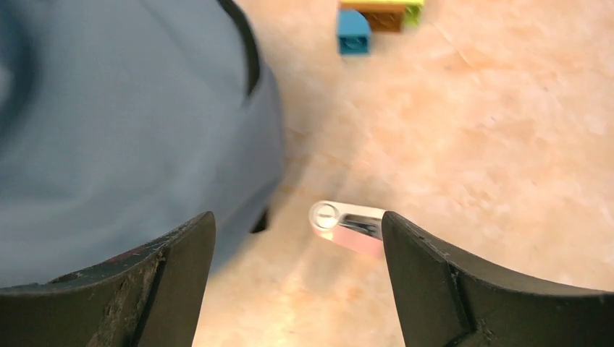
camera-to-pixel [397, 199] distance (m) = 0.280
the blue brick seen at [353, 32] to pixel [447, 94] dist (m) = 0.106
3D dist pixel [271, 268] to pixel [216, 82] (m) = 0.167
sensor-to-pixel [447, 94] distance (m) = 0.296
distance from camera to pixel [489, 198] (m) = 0.267
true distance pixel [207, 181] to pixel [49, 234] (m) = 0.125
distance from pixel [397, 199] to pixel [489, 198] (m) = 0.077
